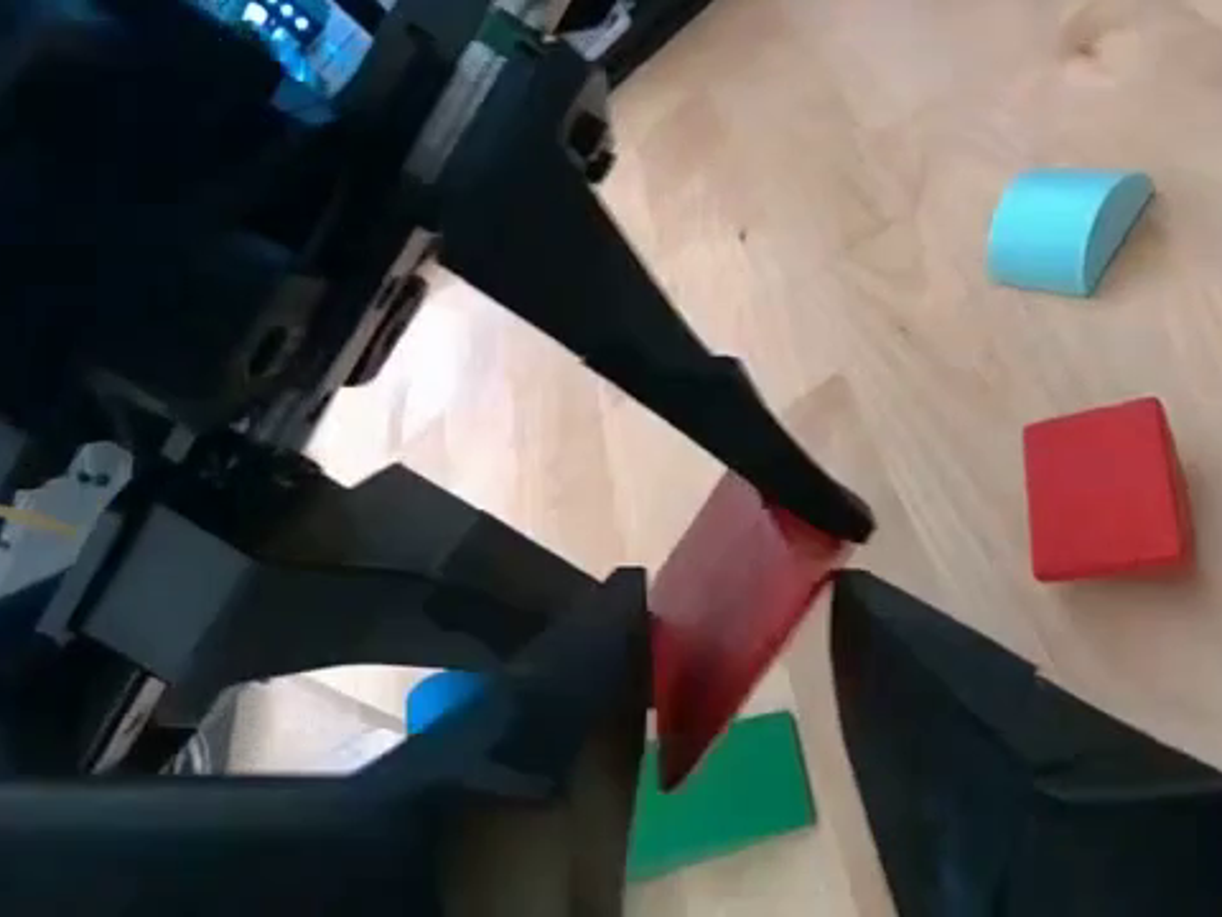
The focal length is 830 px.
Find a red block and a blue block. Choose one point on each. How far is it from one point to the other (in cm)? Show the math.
Red block: at (1111, 523), depth ≈ 17.1 cm
Blue block: at (1070, 207), depth ≈ 21.5 cm
Offset in the image plane ≈ 8.1 cm
Depth offset = 21.5 − 17.1 = 4.4 cm
Straight-line distance = √(offset in the image plane² + depth offset²) = √(8.1² + 4.4²) = 9.2 cm
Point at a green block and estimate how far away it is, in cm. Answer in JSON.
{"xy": [744, 801], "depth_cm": 21.1}
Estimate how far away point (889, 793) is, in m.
0.09
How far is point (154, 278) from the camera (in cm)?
9.5
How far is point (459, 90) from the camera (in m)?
0.10
